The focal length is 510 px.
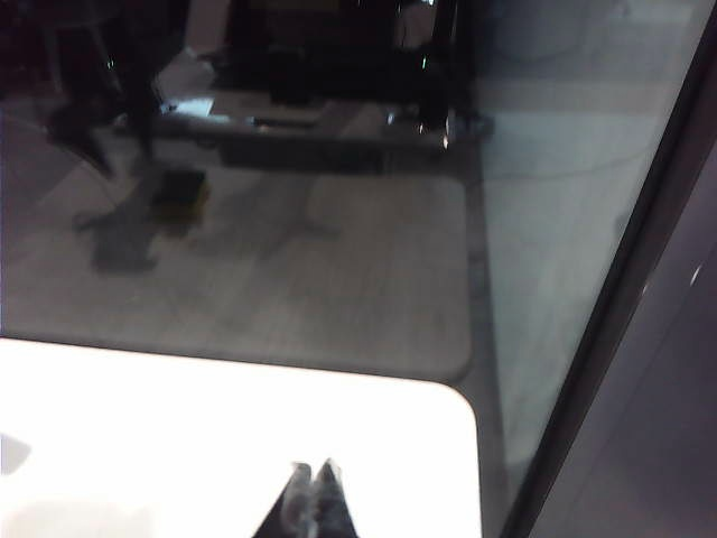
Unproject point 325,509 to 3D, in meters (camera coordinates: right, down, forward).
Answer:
(-0.006, 0.038, 0.080)

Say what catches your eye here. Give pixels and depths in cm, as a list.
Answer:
- dark grey frame bar (627,291): 44.6 cm

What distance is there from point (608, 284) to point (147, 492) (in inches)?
18.80

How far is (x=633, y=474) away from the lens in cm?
57.9

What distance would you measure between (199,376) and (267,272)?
17.2 cm

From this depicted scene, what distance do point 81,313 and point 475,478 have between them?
0.464m

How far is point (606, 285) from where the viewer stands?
481mm

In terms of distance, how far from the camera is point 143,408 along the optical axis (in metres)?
0.557

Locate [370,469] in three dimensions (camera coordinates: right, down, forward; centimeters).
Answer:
(0.5, 19.9, 50.5)

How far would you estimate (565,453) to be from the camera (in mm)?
581

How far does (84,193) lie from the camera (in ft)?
1.529

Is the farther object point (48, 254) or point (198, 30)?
point (48, 254)

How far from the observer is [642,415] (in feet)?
1.685

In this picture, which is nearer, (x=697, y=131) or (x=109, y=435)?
(x=697, y=131)

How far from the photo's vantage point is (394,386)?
1.912 feet

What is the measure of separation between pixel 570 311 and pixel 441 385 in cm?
16.9

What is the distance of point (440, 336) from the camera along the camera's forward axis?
0.546 metres
